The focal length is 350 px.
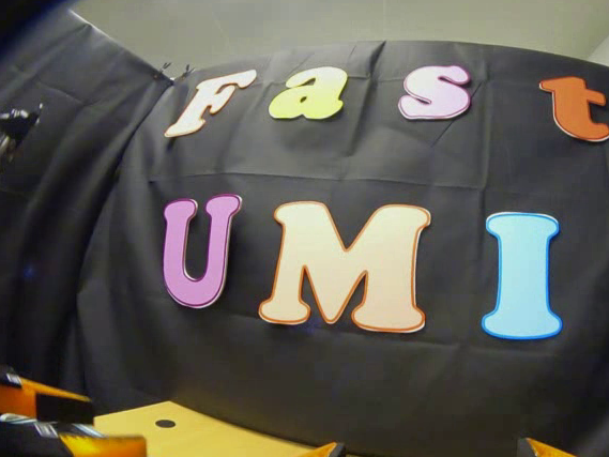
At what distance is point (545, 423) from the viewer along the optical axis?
0.485 meters

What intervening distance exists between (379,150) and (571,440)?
0.951 metres

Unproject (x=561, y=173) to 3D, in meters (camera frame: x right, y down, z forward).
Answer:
(0.593, -0.185, 0.660)

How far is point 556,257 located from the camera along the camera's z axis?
1.962 feet

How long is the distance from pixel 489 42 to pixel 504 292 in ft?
8.280

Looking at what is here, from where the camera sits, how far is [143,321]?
3.107ft

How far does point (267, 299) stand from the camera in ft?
2.603

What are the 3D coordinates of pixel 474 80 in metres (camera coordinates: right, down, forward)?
(0.442, -0.529, 0.862)

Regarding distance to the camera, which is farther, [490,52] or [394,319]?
[490,52]

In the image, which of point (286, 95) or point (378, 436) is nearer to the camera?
point (378, 436)

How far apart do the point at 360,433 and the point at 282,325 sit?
1.077 ft

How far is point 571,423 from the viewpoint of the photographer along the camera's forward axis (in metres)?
0.466

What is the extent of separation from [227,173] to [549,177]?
0.856 m

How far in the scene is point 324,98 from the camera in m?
1.007

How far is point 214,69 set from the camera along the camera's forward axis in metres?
1.324

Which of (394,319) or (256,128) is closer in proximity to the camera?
(394,319)

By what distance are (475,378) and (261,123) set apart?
988 millimetres

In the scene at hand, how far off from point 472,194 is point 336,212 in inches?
12.69

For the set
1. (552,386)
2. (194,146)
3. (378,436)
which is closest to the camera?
(552,386)

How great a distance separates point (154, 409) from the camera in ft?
2.593

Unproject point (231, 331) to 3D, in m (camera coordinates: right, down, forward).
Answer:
(-0.191, 0.267, 0.804)

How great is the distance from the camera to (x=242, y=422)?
74.5 cm

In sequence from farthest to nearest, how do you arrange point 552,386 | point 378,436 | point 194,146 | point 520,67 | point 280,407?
point 194,146 → point 520,67 → point 280,407 → point 378,436 → point 552,386
